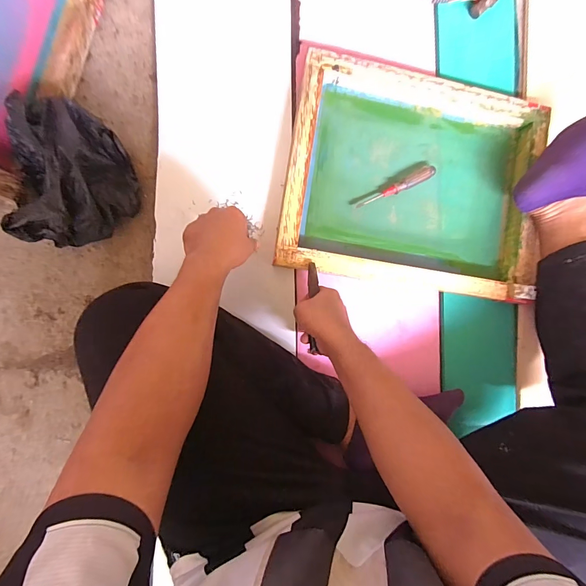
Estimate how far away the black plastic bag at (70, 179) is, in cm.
51.5
